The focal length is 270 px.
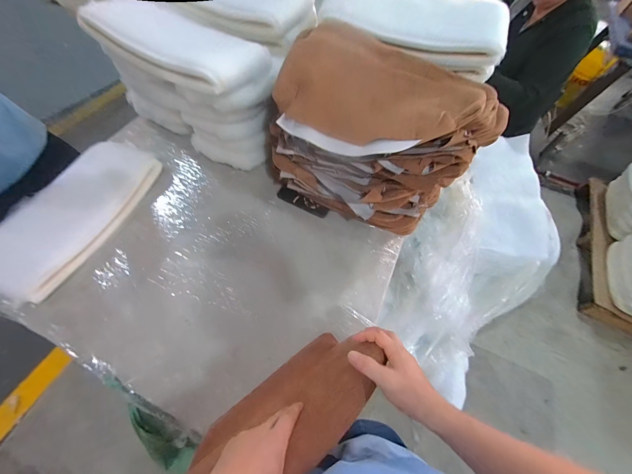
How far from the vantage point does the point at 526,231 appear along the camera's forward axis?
1026 mm

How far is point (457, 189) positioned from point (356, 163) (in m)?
0.57

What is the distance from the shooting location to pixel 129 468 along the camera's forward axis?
43.40 inches

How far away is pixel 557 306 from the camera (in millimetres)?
1482

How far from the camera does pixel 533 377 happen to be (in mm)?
1306

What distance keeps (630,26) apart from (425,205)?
7.452ft

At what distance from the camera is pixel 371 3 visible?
0.71m

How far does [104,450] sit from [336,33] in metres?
1.72

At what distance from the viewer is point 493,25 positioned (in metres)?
0.65

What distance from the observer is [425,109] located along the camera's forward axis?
0.59 meters

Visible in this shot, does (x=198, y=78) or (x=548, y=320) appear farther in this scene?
(x=548, y=320)

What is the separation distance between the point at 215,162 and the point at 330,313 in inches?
23.28

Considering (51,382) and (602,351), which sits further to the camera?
(602,351)

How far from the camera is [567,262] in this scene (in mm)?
1652

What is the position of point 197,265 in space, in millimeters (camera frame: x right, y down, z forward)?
(-309, 75, 698)

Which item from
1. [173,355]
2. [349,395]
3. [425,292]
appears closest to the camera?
[349,395]

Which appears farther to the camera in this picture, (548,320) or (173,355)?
(548,320)

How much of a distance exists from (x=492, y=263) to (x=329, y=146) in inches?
34.08

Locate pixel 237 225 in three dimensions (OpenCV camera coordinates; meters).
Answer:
(-0.223, -0.031, 0.761)

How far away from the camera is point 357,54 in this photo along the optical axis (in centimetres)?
62.9

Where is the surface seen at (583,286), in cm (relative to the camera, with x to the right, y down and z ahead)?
(150.8, 28.1, 151.4)

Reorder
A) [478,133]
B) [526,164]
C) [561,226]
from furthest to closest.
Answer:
[561,226] → [526,164] → [478,133]

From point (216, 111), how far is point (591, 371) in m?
2.01
